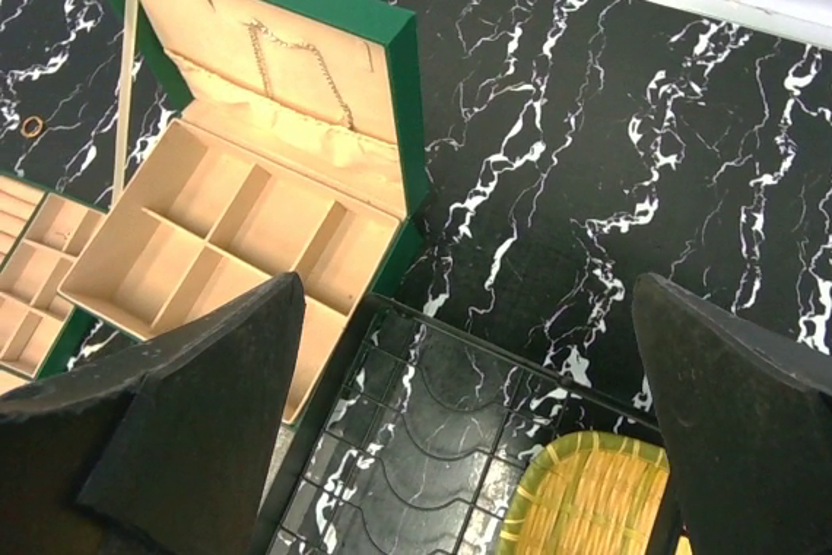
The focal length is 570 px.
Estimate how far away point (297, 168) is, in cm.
45.7
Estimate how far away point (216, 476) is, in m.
0.097
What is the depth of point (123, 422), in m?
0.072
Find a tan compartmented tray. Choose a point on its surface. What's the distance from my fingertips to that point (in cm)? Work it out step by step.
Where the fingertips would meet: pixel (466, 285), depth ~ 14.9 cm
Tan compartmented tray: pixel (34, 310), depth ~ 48.2 cm
Forward = object depth - fingertip depth = 48.2 - 14.9 = 33.3 cm
Right of the fingertips ~ -37.2 cm
Down from the fingertips ~ 6.6 cm
Straight-line distance = sqrt(forward**2 + right**2 + down**2) = sqrt(33.3**2 + (-37.2)**2 + 6.6**2) = 50.4 cm
